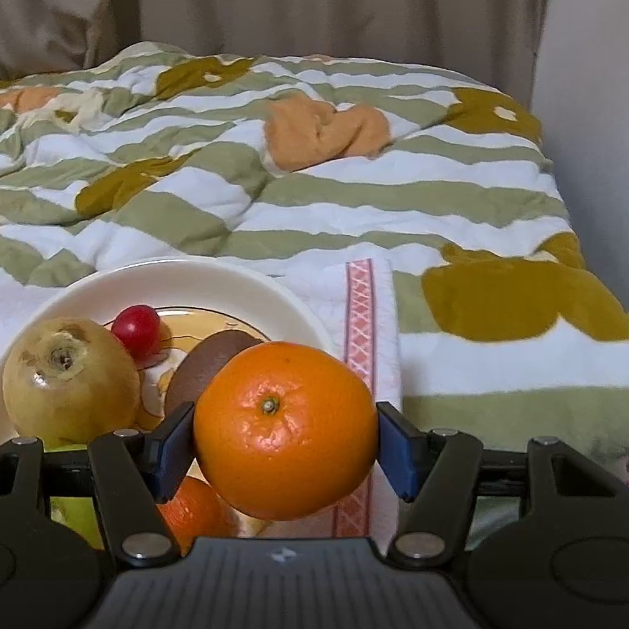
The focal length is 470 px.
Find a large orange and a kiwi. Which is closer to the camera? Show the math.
Large orange: pixel (283, 424), depth ≈ 11.2 cm
Kiwi: pixel (218, 348), depth ≈ 21.8 cm
Depths: 11.2 < 21.8
Closer to the camera: large orange
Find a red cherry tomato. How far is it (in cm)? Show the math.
Location: (138, 326)
Edges: (124, 309), (158, 350)
Size in the image = √((158 − 124)² + (350 − 309)²) = 53 px
Actual size ≈ 3.0 cm
Depth = focal length × actual size / size in the image = 470 × 3.0 / 53 = 26.6 cm
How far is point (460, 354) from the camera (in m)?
0.389
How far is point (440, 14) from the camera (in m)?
1.047
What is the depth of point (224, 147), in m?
0.685
